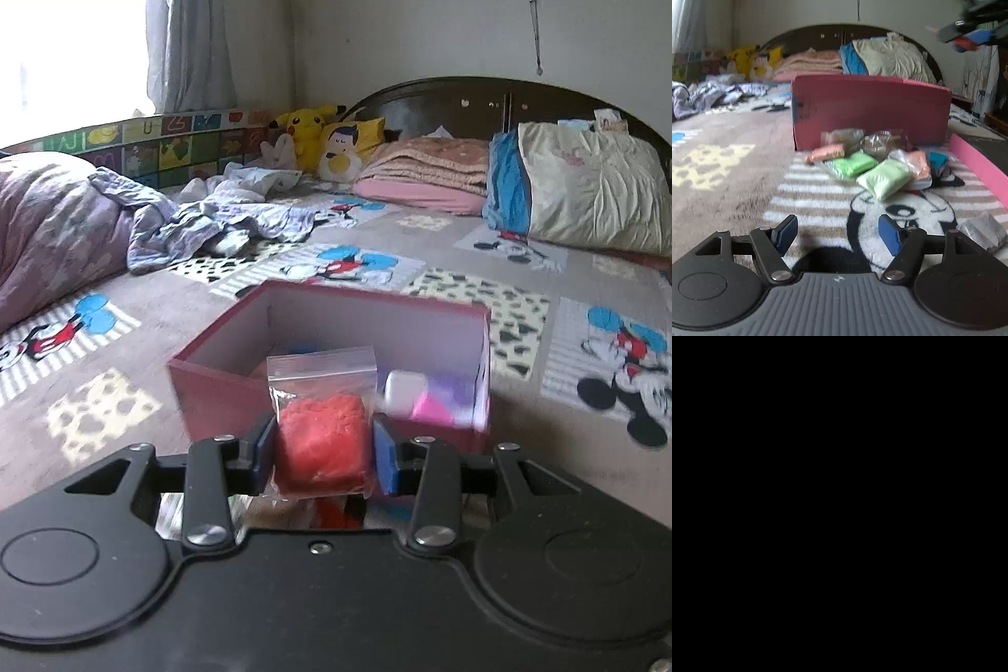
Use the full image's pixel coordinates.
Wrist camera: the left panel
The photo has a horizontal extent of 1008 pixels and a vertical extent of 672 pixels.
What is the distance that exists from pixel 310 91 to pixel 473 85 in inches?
37.06

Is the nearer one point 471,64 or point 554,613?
point 554,613

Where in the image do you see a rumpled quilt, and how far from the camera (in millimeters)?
(10,238), 609 millimeters

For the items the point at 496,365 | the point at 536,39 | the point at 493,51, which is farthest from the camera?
the point at 493,51

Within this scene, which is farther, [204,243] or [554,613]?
[204,243]

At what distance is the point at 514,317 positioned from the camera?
0.589 metres

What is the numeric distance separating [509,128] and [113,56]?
163.9 cm

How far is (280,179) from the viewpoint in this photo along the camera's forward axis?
1443 mm

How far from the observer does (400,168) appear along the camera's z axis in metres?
1.325

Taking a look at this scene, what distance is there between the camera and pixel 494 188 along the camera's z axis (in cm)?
108.0

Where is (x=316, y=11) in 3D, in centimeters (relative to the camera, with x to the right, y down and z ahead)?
(-9.0, -181.5, 158.3)

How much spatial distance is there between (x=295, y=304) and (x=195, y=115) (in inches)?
55.15

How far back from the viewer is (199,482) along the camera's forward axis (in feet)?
0.232

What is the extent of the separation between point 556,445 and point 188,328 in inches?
21.16

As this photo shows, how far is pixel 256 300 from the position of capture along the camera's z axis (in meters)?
0.459

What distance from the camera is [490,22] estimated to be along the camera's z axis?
1201 millimetres

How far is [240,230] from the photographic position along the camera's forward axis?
892mm

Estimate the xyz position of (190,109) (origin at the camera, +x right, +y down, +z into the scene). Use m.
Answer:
(-0.615, -0.970, 1.352)

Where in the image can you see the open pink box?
[217,370]
